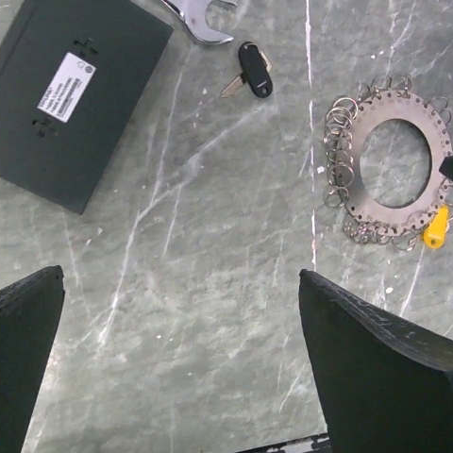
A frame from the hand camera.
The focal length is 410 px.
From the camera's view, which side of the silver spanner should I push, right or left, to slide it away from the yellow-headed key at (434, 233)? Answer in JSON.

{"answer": "right"}

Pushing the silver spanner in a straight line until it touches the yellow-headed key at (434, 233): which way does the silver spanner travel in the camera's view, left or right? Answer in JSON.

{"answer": "right"}

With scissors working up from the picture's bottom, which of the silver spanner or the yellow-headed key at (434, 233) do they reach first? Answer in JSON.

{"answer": "the yellow-headed key"}

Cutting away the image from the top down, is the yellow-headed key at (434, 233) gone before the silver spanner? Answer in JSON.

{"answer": "no"}

